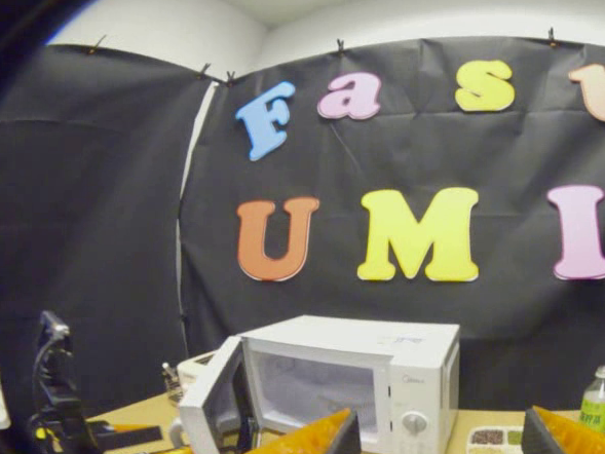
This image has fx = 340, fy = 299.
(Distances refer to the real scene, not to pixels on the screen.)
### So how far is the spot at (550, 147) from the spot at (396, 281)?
Around 26.1 inches

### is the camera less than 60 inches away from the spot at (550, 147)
Yes

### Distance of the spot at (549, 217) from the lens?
Around 28.1 inches

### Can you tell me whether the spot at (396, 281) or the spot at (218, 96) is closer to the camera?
The spot at (396, 281)

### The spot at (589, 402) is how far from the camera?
Around 12.4 inches

